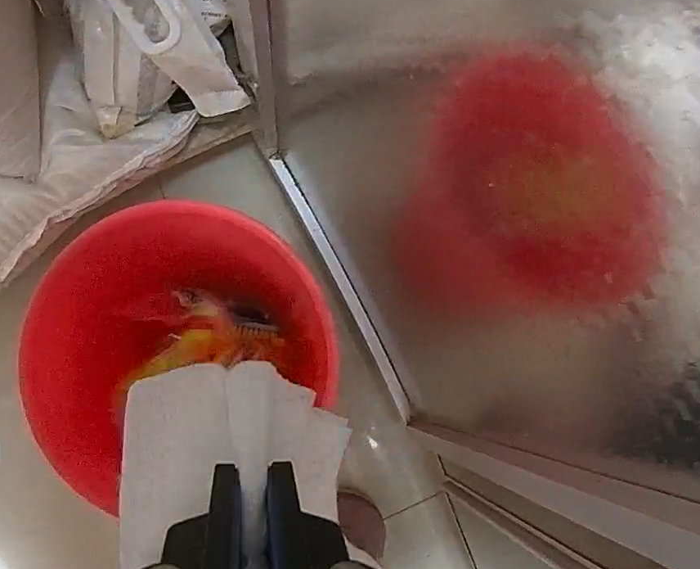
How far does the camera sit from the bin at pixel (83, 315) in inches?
13.9 in.
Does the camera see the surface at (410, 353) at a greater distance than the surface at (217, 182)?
No.
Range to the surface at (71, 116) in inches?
16.0 in.
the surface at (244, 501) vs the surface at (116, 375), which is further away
The surface at (116, 375).
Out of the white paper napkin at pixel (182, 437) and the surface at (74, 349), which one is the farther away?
The surface at (74, 349).
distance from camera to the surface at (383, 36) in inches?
7.4 in.
